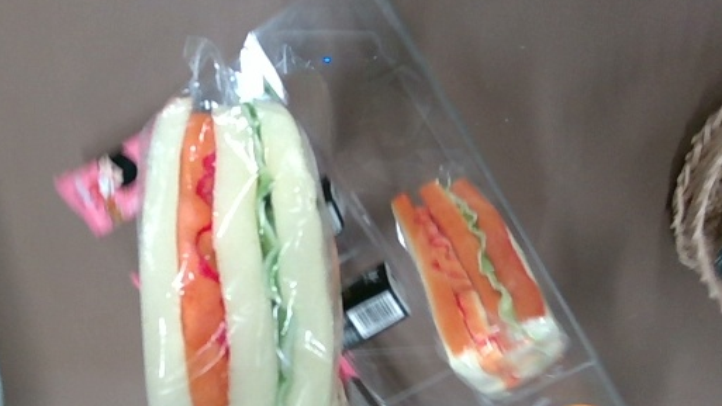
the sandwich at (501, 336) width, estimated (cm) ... 4.9
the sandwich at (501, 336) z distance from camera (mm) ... 239
